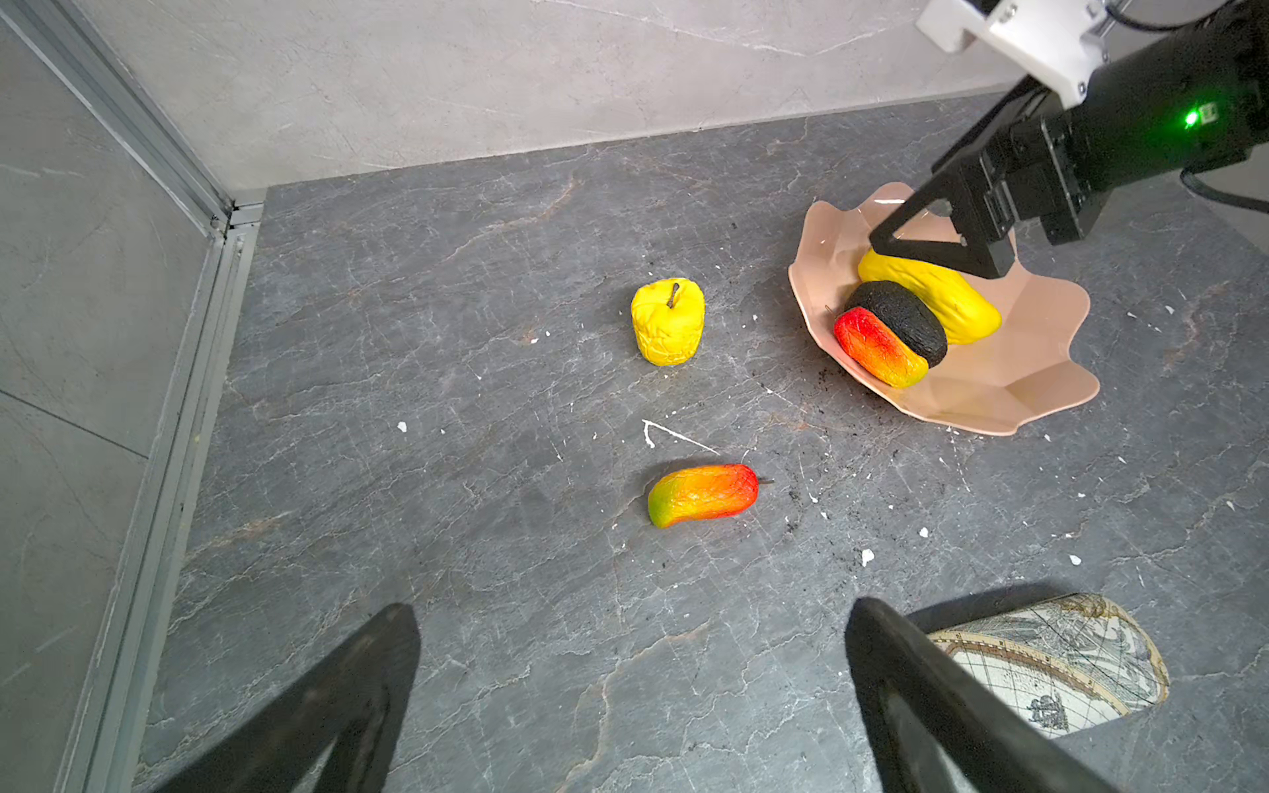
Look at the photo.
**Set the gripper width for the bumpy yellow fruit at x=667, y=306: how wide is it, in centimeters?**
Around 5.8 cm, I'd say.

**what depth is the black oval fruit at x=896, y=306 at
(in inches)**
Looks like 15.1 in.

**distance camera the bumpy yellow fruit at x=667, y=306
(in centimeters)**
Close to 36.2 cm.

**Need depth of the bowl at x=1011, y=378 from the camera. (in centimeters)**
Somewhere near 39.2 cm.

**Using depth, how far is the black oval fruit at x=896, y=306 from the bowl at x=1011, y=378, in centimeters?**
Approximately 12.2 cm.

